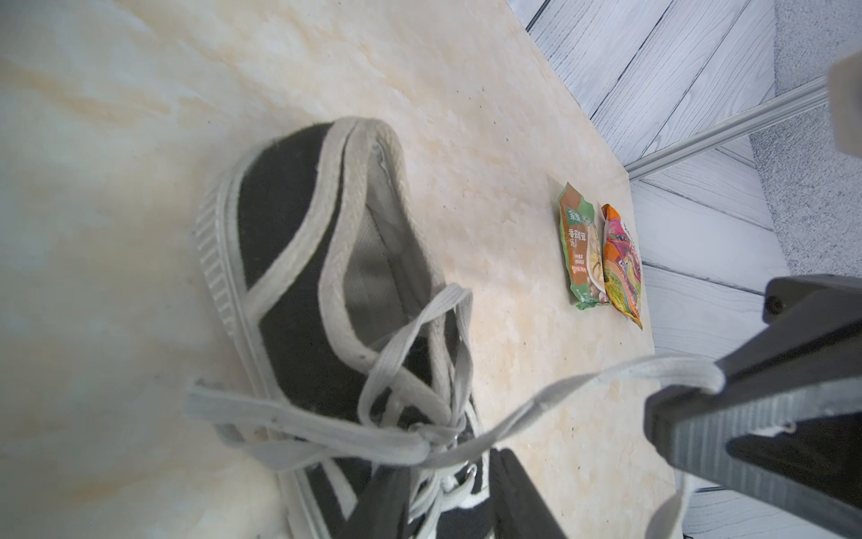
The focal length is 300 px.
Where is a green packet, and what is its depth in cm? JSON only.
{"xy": [579, 231], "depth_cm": 38.7}
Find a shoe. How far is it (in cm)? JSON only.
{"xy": [345, 319], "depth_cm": 9.2}
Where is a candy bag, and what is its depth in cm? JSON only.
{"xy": [621, 253], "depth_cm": 44.9}
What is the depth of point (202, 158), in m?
0.131
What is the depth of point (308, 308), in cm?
9.3
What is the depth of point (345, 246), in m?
0.094
